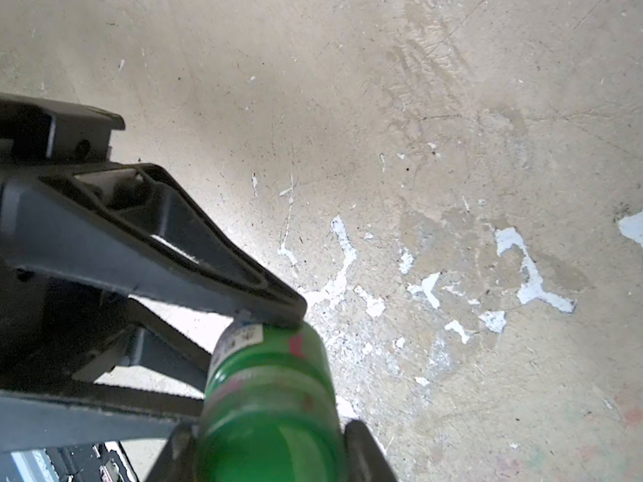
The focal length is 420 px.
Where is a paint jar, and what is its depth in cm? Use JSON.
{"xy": [269, 443], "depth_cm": 8.4}
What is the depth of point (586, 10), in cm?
25.7
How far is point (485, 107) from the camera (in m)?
0.27
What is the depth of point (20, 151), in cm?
12.1
